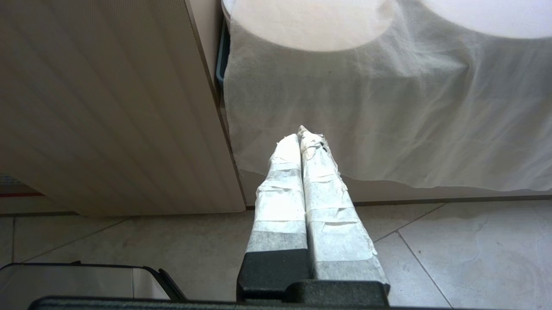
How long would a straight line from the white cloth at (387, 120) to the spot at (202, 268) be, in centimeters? about 54.9 cm
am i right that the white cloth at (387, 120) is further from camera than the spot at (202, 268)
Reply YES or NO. NO
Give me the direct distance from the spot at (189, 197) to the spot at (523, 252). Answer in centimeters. about 83.5 cm
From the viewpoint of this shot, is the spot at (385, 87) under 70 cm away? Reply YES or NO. YES
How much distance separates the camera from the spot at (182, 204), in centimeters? about 65.1 cm
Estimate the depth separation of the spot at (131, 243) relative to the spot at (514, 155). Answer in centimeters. about 20.3 cm
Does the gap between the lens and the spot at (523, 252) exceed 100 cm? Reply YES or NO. NO
